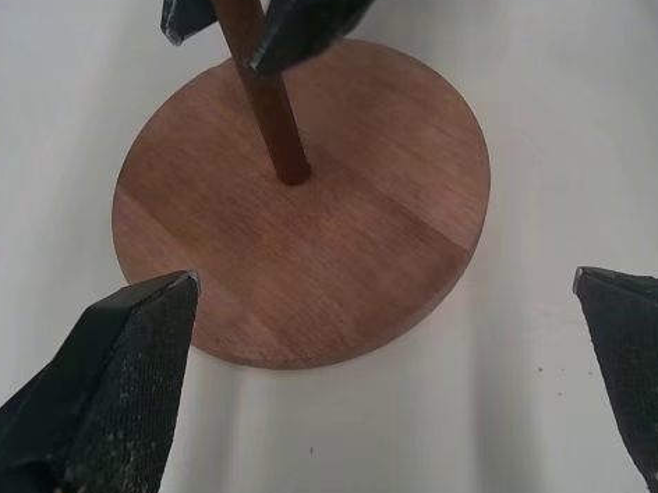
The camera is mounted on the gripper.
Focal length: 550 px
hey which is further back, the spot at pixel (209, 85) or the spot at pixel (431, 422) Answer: spot at pixel (209, 85)
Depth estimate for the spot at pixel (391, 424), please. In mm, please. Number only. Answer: 167
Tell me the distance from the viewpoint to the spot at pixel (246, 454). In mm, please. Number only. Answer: 170
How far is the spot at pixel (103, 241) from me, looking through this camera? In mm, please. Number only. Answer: 216
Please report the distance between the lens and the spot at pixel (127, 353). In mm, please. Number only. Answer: 72
